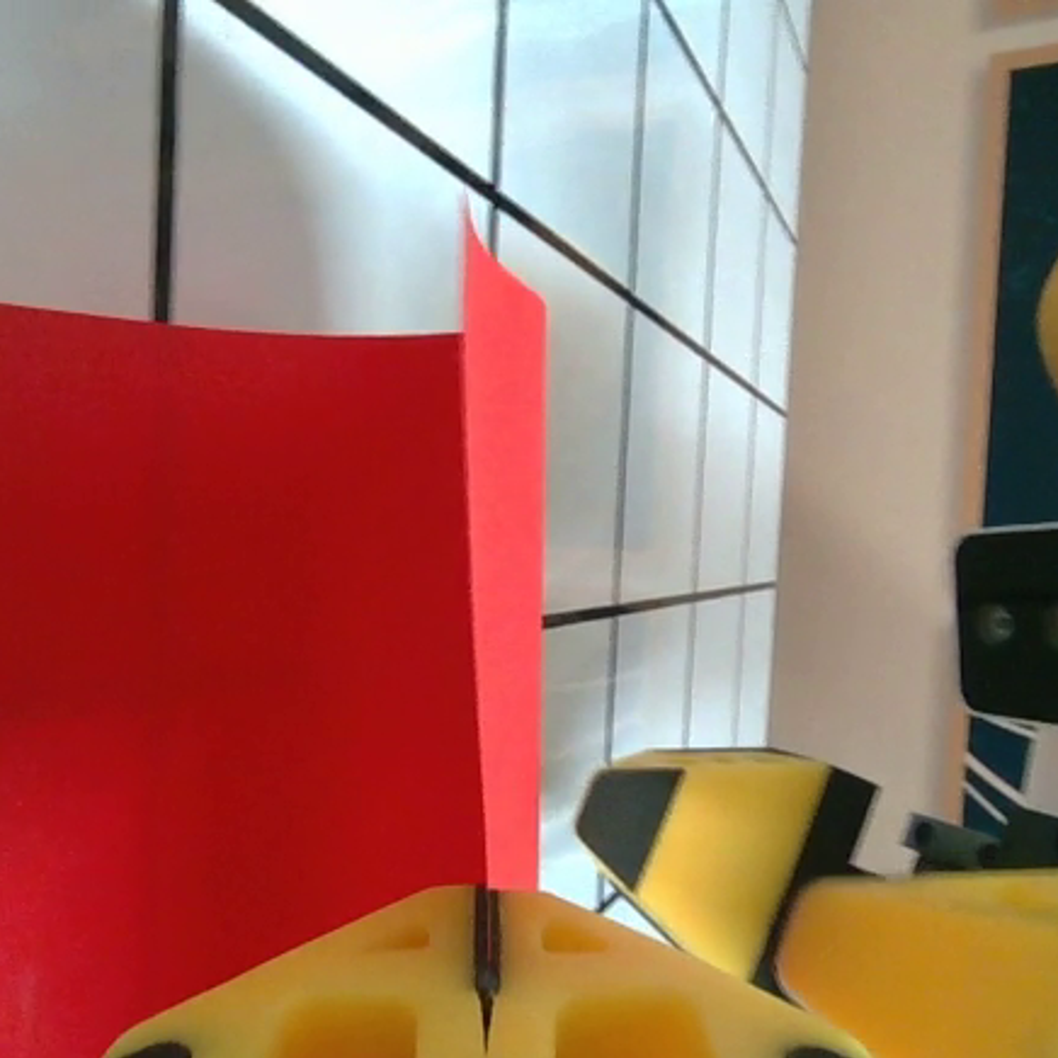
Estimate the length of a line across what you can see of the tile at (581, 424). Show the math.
Actual size ≈ 10.6 cm
Opposite edges: (559, 253), (604, 602)
Size in pixels = √((604 − 559)² + (602 − 253)²) = 352 px
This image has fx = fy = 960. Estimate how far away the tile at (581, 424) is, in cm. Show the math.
Distance = focal length × actual size / size in pixels = 960 × 10.6 / 352 = 28.9 cm
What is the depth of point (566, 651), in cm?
27.6
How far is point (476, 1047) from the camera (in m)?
0.07
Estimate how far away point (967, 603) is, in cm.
20.9
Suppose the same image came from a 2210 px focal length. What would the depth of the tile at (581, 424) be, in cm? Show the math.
Distance = focal length × actual size / size in pixels = 2210 × 10.6 / 352 = 66.6 cm
